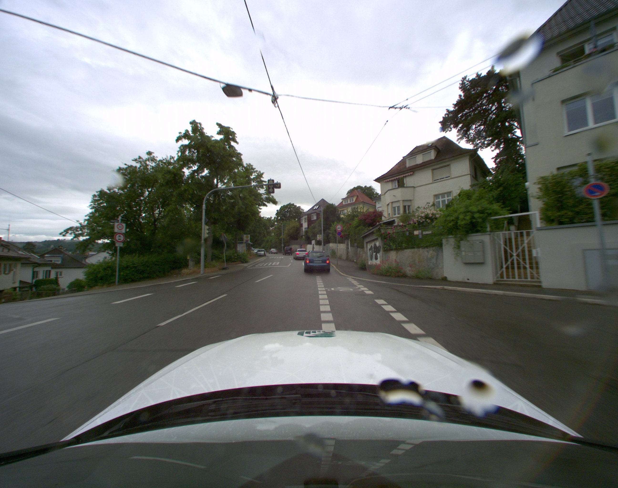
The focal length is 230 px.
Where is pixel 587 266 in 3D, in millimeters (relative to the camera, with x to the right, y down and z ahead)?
(8325, 698, 7012)

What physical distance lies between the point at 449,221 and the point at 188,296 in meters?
10.6

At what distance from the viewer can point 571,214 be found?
7483 mm

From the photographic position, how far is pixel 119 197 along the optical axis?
17.3 m

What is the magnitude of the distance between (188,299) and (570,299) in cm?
1052

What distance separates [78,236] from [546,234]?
26496mm

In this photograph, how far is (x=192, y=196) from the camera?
1970 cm

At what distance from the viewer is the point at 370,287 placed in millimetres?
8593

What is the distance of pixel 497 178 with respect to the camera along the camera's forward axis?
1625cm

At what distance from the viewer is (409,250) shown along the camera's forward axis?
11.7 m

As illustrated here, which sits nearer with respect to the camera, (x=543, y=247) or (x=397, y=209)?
(x=543, y=247)

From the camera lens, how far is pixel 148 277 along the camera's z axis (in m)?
16.7

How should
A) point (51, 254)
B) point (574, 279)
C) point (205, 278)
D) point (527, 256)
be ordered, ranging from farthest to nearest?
point (51, 254), point (205, 278), point (527, 256), point (574, 279)

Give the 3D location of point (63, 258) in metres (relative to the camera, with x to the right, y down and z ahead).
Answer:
(-50.41, 3.20, 46.70)

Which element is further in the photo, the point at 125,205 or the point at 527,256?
the point at 125,205

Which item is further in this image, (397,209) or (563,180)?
(397,209)

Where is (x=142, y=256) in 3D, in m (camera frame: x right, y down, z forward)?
(-13.38, 1.11, 18.16)

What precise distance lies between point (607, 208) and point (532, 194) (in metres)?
2.14

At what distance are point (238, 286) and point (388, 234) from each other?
8510mm

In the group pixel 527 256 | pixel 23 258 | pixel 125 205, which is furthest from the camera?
pixel 23 258

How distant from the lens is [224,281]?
11200mm

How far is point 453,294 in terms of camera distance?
284 inches

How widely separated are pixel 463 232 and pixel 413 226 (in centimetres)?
443
